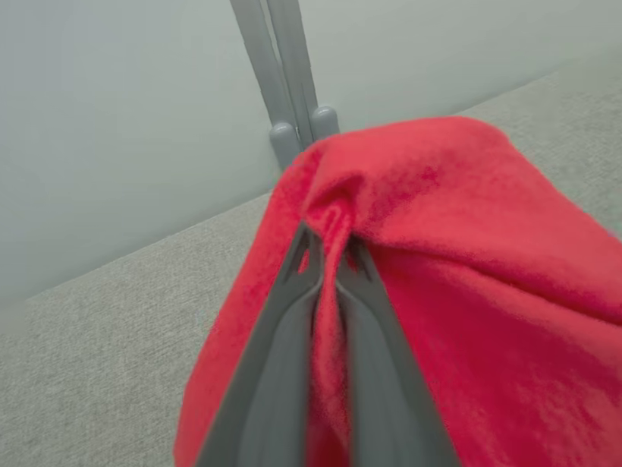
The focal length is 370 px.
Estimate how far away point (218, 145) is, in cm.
52.3
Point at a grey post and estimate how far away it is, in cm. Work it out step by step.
Location: (279, 59)
Endpoints: (249, 57), (306, 40)
Apparent size = √((306 − 249)² + (57 − 40)²) = 59 px
Real size ≈ 7.5 cm
Distance from the camera = focal length × real size / apparent size = 370 × 7.5 / 59 = 47.0 cm
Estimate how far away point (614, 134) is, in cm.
25.5
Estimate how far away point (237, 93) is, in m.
0.482
